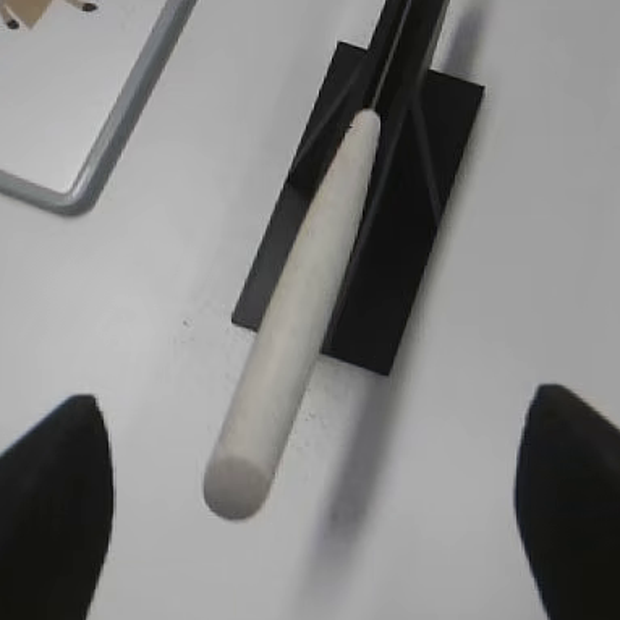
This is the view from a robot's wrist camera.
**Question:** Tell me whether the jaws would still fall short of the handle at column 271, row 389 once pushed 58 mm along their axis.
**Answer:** yes

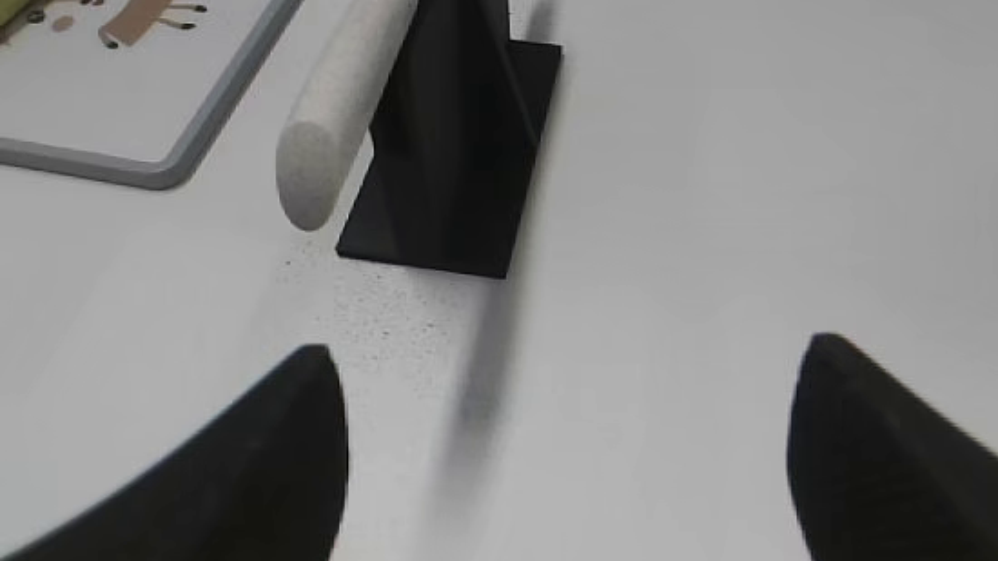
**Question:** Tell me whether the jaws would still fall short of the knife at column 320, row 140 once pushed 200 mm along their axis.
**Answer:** no

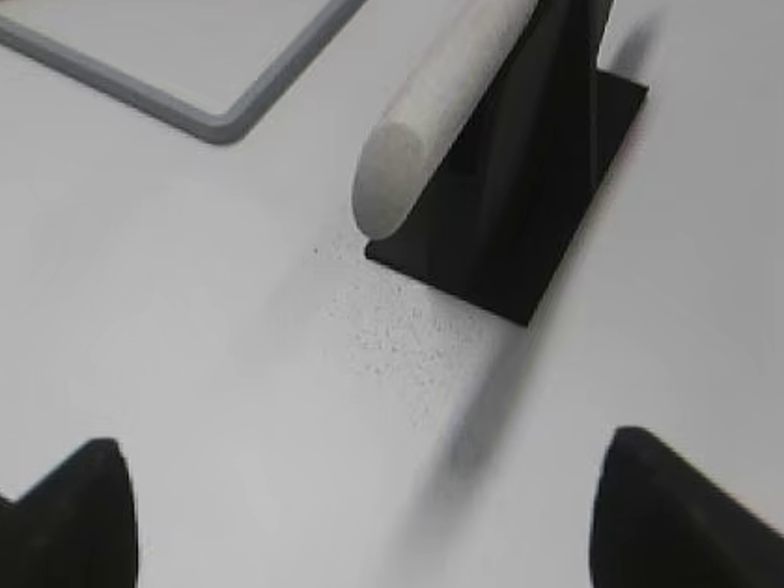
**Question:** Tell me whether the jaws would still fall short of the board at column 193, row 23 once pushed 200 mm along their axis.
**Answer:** yes

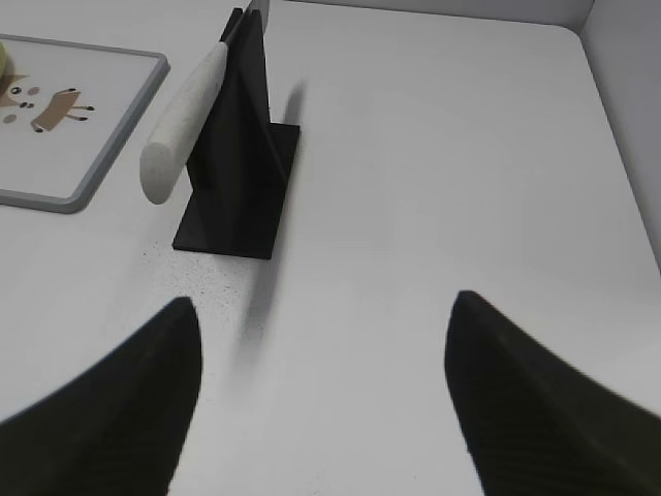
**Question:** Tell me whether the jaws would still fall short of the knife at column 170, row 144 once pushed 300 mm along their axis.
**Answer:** no

